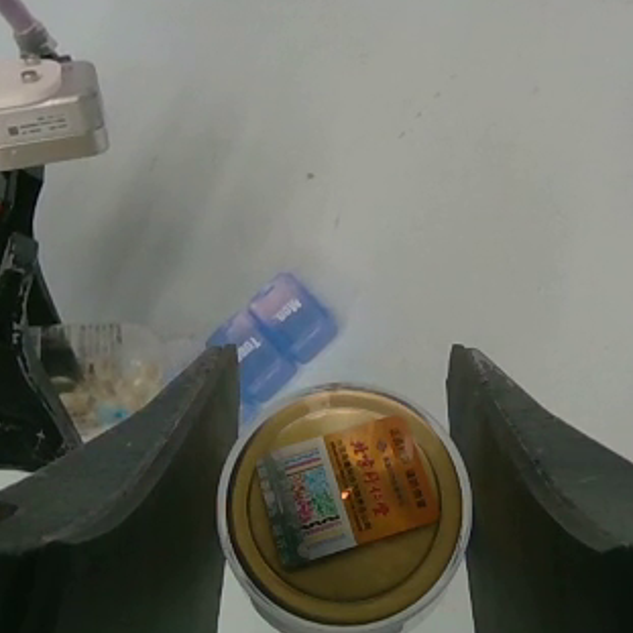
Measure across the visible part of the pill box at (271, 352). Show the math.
Physical span ~ 4.4 cm
Edges: (234, 315), (294, 376)
Span in the image = sqrt((294 - 234)**2 + (376 - 315)**2) = 86 px
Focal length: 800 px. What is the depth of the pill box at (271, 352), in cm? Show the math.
Distance from the camera = focal length * physical span / span in the image = 800 * 4.4 / 86 = 40.9 cm
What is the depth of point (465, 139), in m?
0.430
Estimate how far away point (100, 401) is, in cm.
33.6
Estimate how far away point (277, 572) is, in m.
0.112
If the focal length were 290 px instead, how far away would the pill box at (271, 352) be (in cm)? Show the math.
Distance from the camera = focal length * physical span / span in the image = 290 * 4.4 / 86 = 14.8 cm
